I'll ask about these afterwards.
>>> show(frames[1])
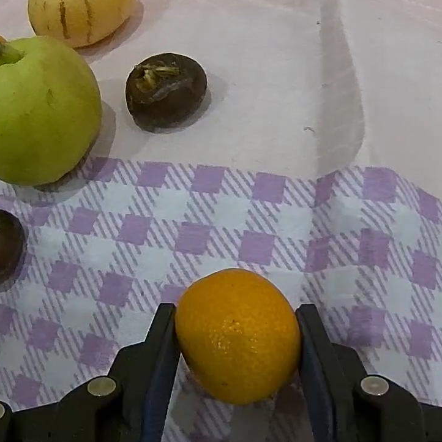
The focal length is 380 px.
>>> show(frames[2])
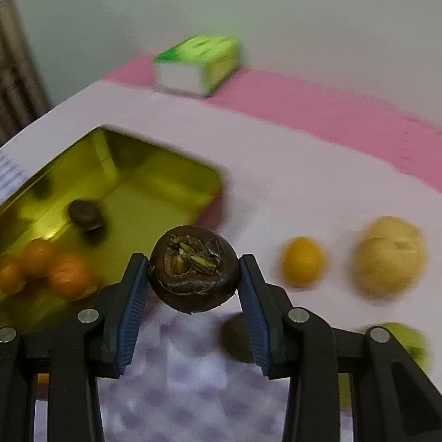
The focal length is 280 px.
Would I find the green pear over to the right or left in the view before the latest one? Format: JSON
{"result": "left"}

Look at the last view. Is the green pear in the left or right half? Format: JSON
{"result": "right"}

